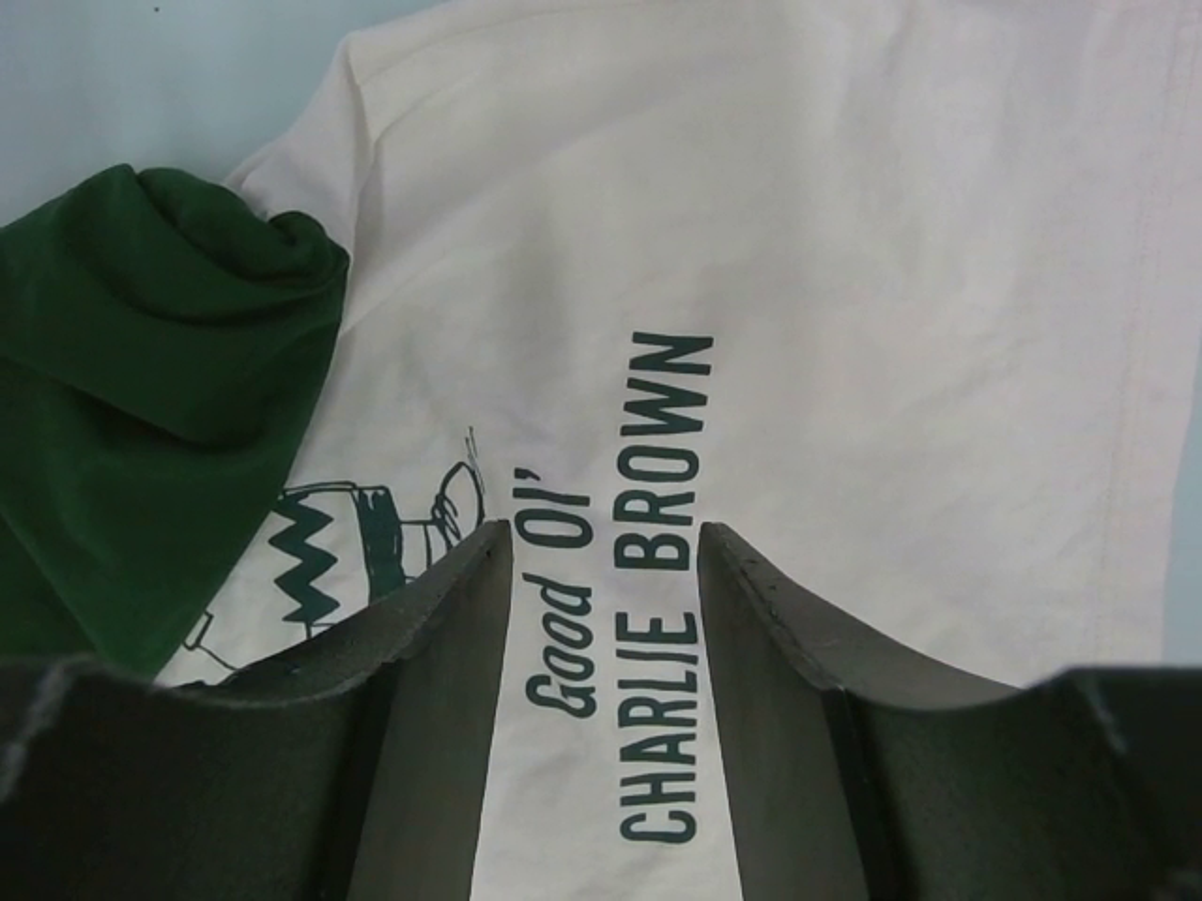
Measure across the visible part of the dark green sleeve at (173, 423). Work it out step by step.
True size ≈ 15.3 cm
Endpoints: (173, 171), (173, 650)
Size in the image = 650 − 171 = 479 px
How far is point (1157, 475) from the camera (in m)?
0.262
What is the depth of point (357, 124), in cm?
24.1
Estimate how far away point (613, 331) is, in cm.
25.6
